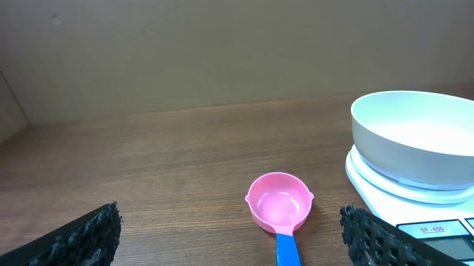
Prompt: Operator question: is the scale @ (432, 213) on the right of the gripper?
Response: Yes

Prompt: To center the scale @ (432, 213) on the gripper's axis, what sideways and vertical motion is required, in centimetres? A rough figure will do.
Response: 21 centimetres to the right, 12 centimetres down

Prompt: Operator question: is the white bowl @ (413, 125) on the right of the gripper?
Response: Yes

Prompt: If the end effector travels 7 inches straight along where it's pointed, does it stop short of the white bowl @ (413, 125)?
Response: Yes

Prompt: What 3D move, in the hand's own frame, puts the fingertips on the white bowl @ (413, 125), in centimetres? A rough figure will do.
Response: 27 centimetres to the right, 7 centimetres down, 26 centimetres forward

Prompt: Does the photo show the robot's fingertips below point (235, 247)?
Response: No

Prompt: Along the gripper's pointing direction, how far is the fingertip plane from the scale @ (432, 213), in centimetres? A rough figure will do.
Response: 13 centimetres

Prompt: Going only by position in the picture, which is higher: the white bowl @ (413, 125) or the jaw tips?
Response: The white bowl @ (413, 125)

